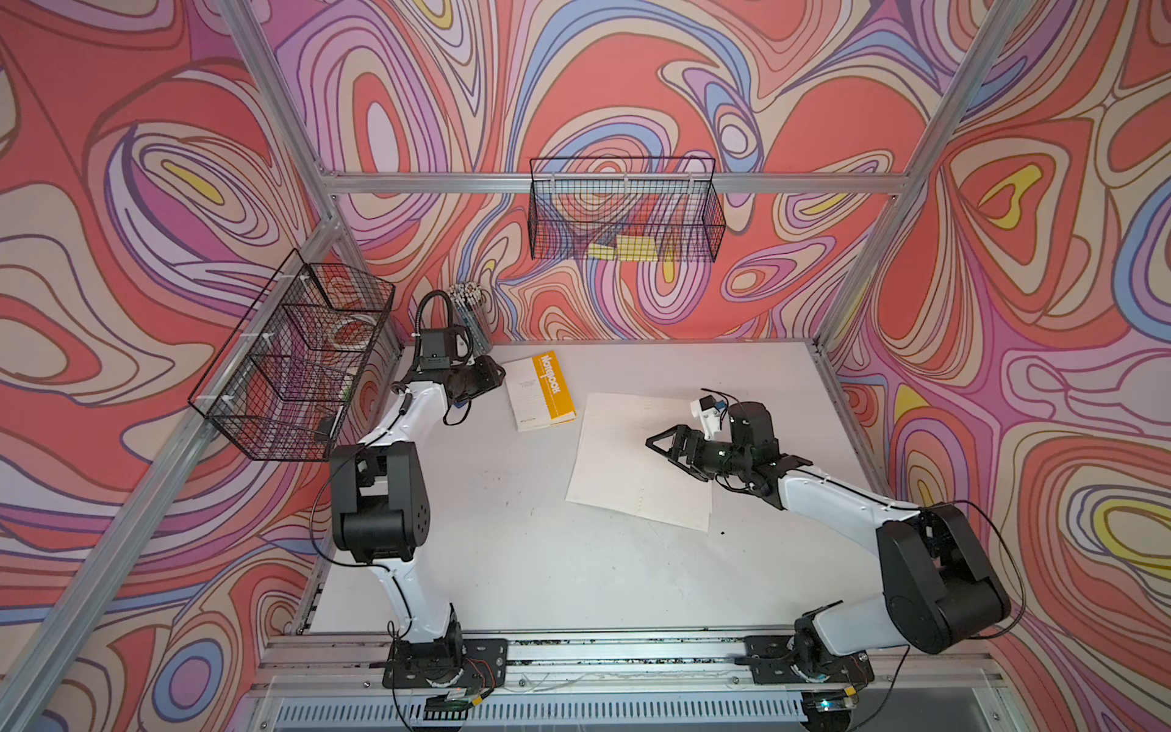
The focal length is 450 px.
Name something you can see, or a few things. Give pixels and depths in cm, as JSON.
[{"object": "yellow sticky notes", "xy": [624, 248], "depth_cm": 83.7}]
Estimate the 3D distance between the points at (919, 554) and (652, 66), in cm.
83.5
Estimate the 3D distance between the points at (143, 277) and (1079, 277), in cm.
122.2
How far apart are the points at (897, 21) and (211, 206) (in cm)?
112.0
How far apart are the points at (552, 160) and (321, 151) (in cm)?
44.4
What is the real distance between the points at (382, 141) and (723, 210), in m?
0.712
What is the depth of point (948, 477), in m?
0.831
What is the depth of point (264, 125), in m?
0.775
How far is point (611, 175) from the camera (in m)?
0.899
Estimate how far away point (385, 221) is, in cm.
98.4
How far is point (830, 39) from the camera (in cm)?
75.7
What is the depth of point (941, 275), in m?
0.846
